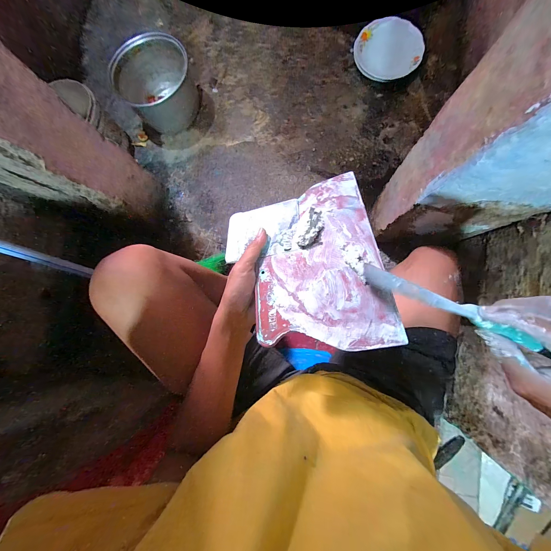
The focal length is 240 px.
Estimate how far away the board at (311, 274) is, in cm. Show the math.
Opposite edges: (318, 183), (372, 350)
Actual span across the view ≈ 20.2 cm
Apparent span = √((372 - 318)² + (350 - 183)²) = 176 px
Depth = focal length × actual span / apparent span = 240 × 20.2 / 176 = 27.5 cm
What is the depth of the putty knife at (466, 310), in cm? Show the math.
Opposite edges: (362, 272), (546, 346)
Actual span across the view ≈ 18.0 cm
Apparent span = √((546 - 362)² + (346 - 272)²) = 198 px
Depth = focal length × actual span / apparent span = 240 × 18.0 / 198 = 21.8 cm
